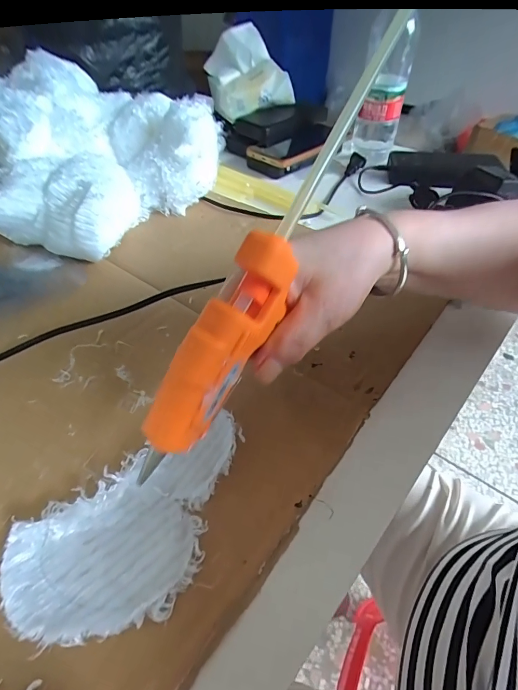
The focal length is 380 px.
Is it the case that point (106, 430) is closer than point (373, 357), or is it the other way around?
point (106, 430)

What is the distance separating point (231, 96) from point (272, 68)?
0.281ft

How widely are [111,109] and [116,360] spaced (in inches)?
16.60

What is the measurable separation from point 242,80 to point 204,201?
276 millimetres

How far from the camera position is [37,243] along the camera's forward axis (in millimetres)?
418

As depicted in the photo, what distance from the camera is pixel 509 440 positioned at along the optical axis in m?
1.142

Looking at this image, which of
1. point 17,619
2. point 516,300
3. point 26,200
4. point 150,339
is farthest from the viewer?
point 26,200

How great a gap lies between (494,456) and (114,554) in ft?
3.883

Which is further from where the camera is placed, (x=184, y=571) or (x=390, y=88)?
(x=390, y=88)

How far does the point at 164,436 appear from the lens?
0.181 meters

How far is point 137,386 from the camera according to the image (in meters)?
0.297

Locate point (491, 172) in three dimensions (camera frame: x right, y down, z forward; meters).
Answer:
(0.257, -0.191, 0.425)

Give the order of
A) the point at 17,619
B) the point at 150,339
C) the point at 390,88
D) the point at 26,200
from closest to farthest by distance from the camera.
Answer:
the point at 17,619, the point at 150,339, the point at 26,200, the point at 390,88

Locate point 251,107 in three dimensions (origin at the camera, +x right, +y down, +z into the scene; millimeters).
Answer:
(-13, -396, 641)

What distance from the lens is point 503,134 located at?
2.156 metres

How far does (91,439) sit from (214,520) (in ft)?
0.347

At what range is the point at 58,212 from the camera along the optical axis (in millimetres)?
404

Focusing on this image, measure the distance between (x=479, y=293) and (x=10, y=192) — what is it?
0.463 meters

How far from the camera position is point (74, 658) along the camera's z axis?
0.606 ft

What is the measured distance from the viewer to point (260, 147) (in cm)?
62.5

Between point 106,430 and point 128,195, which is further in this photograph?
point 128,195

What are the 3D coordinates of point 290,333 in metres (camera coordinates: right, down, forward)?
(0.017, -0.006, 0.206)

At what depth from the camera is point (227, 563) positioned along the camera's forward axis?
8.41 inches
